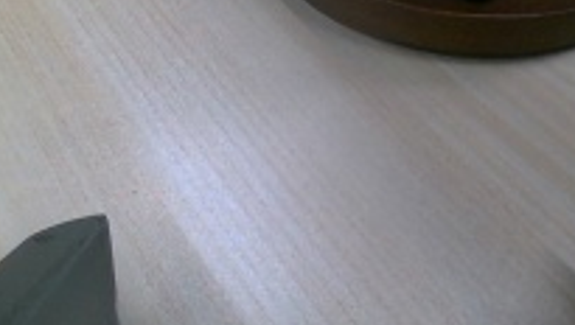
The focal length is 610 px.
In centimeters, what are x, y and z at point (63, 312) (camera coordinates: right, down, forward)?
(-2.7, 1.8, 7.2)

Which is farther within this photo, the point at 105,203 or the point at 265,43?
the point at 265,43

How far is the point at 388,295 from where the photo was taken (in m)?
0.105

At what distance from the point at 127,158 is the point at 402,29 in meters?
0.063

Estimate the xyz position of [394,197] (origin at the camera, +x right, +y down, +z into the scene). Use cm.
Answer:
(2.0, 0.7, 11.6)

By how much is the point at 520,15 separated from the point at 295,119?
5.0cm

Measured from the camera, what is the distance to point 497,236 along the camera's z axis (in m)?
0.110

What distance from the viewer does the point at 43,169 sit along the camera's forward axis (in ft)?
0.399

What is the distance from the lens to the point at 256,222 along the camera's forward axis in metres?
0.114

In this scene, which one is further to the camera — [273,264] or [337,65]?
[337,65]

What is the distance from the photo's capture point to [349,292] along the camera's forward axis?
10.5cm

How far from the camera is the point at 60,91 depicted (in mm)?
132

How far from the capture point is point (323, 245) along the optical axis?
0.111 metres

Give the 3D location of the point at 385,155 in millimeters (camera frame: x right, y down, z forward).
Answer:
(20, -1, 121)

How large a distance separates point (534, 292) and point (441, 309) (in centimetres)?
1.7

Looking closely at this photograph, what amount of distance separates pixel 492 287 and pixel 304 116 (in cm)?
5.0

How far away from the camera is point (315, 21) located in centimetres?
14.1

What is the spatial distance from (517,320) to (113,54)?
0.327 feet

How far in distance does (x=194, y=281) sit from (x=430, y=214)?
45 millimetres

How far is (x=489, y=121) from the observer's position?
0.409 ft
